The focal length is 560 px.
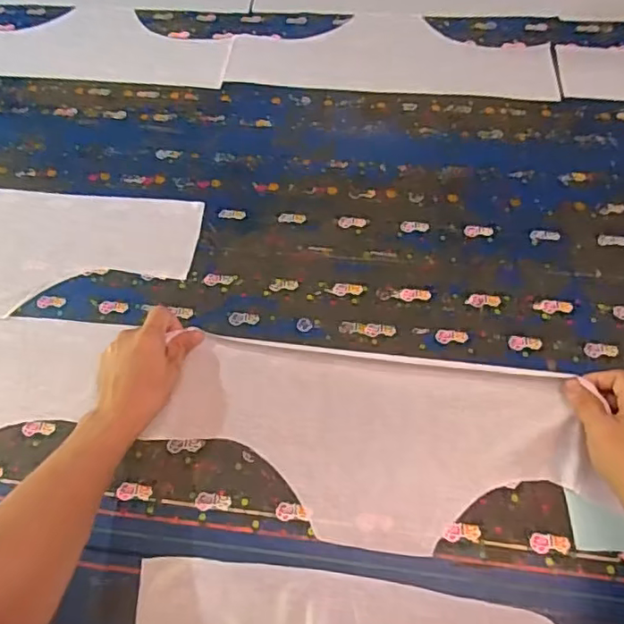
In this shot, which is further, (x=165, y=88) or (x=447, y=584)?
(x=165, y=88)

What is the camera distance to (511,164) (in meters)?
0.760

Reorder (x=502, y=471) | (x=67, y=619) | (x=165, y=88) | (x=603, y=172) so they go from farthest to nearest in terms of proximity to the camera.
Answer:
(x=165, y=88)
(x=603, y=172)
(x=502, y=471)
(x=67, y=619)

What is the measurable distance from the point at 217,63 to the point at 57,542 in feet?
2.427

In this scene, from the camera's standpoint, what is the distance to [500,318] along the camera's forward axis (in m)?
0.632

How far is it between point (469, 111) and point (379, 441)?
20.32 inches

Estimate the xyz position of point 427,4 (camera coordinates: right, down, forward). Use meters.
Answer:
(0.190, -0.512, 0.952)

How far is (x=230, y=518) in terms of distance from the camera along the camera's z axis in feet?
1.672

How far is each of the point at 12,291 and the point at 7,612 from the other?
15.76 inches

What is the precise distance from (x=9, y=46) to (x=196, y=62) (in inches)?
13.52

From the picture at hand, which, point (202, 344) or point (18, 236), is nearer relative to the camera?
point (202, 344)

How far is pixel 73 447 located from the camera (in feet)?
1.450

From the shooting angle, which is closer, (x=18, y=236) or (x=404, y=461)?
(x=404, y=461)

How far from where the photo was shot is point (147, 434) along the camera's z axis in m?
0.538

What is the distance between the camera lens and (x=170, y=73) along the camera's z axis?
0.862 meters

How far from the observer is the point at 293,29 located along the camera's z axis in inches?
36.46

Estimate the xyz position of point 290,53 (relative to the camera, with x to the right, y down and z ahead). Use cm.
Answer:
(-3.5, -40.6, 87.8)

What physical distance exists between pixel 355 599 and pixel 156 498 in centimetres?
19.7

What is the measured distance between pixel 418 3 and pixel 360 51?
163 millimetres

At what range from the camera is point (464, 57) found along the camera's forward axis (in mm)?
881

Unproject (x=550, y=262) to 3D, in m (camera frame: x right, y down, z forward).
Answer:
(0.272, -0.057, 0.674)

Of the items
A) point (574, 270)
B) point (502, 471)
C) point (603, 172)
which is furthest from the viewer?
point (603, 172)

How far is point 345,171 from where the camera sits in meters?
0.753
